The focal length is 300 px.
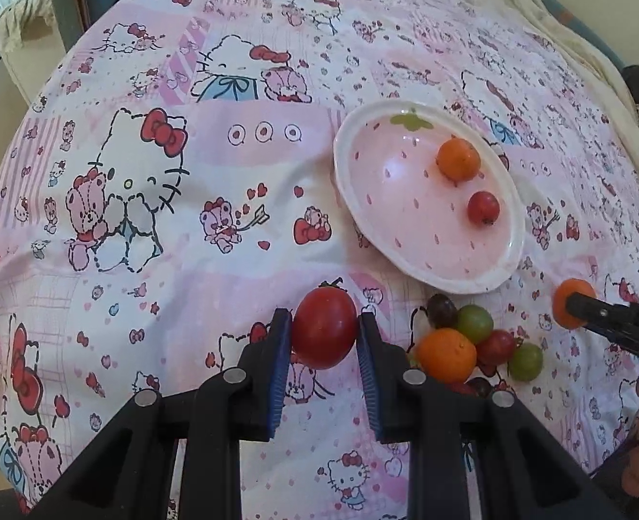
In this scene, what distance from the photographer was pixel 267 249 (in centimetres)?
20.0

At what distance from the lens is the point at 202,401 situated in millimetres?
67

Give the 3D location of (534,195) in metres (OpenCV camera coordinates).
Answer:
(0.245, -0.070, 0.268)

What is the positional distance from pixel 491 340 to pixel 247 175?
225mm

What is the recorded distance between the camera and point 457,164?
0.816 feet

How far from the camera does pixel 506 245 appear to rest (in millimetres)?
239

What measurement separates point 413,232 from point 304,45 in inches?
9.78

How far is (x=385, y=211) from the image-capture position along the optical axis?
0.24 m

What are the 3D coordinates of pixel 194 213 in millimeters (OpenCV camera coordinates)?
(-91, -33, 201)

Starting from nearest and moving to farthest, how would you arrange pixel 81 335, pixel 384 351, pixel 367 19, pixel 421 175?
pixel 384 351 < pixel 81 335 < pixel 421 175 < pixel 367 19

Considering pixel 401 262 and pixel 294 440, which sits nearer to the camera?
pixel 294 440

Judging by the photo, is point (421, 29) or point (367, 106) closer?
point (367, 106)

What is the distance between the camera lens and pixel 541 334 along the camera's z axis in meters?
0.22

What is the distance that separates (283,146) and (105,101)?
0.17 meters

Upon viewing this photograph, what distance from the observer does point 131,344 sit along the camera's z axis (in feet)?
0.45

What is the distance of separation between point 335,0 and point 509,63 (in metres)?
0.35

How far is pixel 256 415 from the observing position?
0.07 meters

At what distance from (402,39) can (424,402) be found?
45.8 cm

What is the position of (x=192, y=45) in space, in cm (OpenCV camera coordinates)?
(-13.3, -22.0, 22.8)

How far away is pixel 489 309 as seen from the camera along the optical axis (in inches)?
8.72

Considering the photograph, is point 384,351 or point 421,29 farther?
point 421,29

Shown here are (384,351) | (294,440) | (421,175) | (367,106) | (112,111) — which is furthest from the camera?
(421,175)

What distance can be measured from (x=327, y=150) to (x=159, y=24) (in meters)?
0.25
